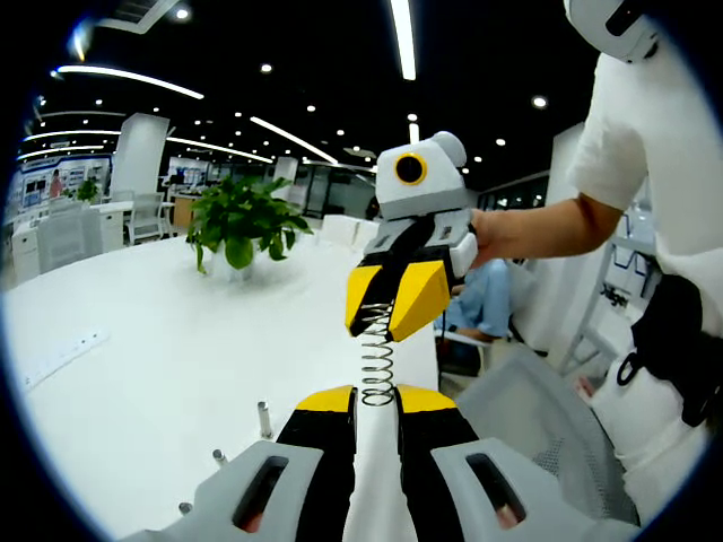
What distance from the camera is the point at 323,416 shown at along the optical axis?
0.246 feet

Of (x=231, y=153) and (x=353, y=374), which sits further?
(x=231, y=153)

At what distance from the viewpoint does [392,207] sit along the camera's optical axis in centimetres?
21.1

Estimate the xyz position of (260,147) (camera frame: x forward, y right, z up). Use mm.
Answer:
(5255, -2954, 3394)

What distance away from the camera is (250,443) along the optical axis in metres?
0.20

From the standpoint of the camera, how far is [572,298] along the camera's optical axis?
1738 mm

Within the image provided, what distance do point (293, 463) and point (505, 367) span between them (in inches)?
12.58

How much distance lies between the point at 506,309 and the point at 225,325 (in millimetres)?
1039

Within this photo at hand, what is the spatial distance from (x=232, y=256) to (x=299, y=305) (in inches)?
8.48

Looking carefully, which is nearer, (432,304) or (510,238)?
(432,304)

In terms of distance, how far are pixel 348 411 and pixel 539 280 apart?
2862 millimetres

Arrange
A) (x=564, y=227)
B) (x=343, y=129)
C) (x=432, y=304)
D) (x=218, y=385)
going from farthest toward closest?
(x=343, y=129), (x=218, y=385), (x=564, y=227), (x=432, y=304)

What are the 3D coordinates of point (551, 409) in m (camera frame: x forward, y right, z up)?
(0.182, 0.208, -0.156)

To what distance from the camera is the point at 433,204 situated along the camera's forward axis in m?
0.20

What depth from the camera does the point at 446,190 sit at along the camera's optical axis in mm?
183

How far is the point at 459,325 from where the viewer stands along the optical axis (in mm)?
1059

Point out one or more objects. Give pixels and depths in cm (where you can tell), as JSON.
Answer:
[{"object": "potted plant", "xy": [240, 226], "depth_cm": 51.8}, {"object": "spring", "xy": [379, 364]}]

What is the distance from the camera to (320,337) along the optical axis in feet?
1.53
